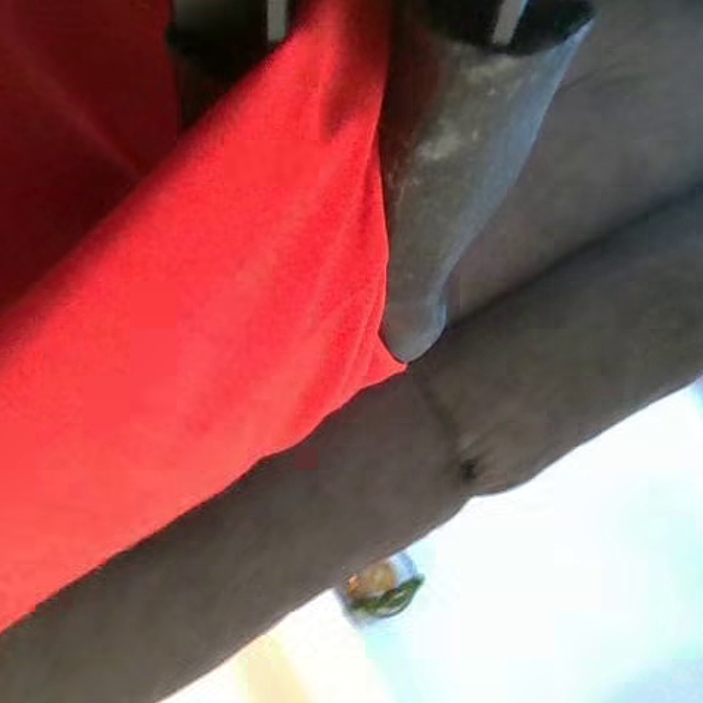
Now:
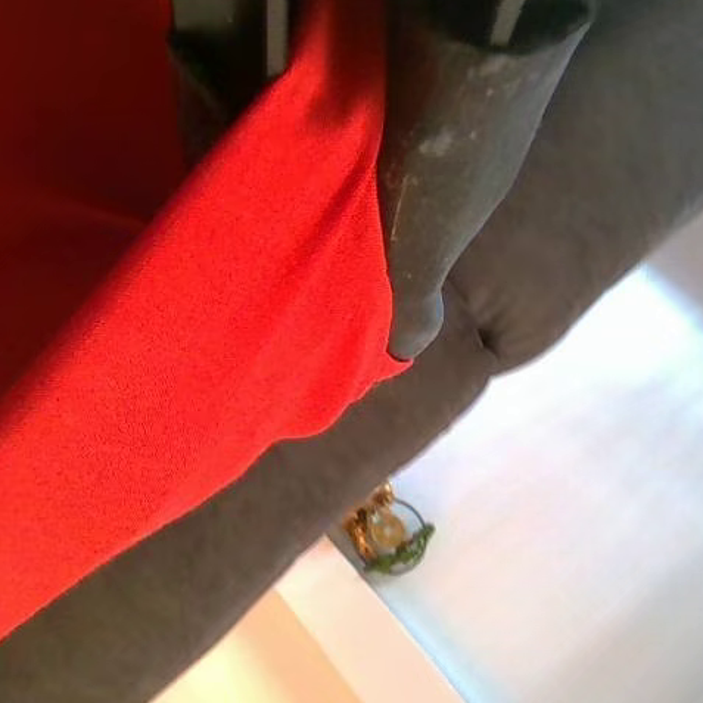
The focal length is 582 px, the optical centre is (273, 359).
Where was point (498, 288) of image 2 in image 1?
[480, 441]
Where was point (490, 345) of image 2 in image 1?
[467, 481]
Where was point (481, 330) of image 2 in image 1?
[463, 466]
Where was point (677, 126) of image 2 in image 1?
[643, 340]
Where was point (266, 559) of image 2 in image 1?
[263, 618]
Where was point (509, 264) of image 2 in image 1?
[491, 425]
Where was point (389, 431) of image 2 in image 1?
[375, 538]
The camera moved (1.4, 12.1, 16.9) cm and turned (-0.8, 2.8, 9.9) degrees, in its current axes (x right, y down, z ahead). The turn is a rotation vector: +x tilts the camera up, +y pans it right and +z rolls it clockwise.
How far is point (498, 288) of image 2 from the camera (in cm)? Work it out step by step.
In image 1: (480, 441)
Lens distortion: small
With the camera's turn undone = (480, 441) rotated by (0.8, -2.8, -9.9) degrees = (458, 398)
Parallax in y = 398 - 288 = 110 px
Pixels from centre = 398 - 359 = 39 px
Depth = (focal length × move down - pixels from centre × move ahead) / parallax = (582 × 12.1 - 39 × 16.9) / 110 = (7042.2 - 659.1) / 110 = 6383.1 / 110 = 58.0 cm
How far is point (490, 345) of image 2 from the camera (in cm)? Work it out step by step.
In image 1: (467, 481)
Lens distortion: small
With the camera's turn undone = (467, 481) rotated by (0.8, -2.8, -9.9) degrees = (453, 439)
Parallax in y = 439 - 345 = 94 px
Pixels from centre = 439 - 359 = 80 px
Depth = (focal length × move down - pixels from centre × move ahead) / parallax = (582 × 12.1 - 80 × 16.9) / 94 = (7042.2 - 1352) / 94 = 5690.2 / 94 = 60.5 cm
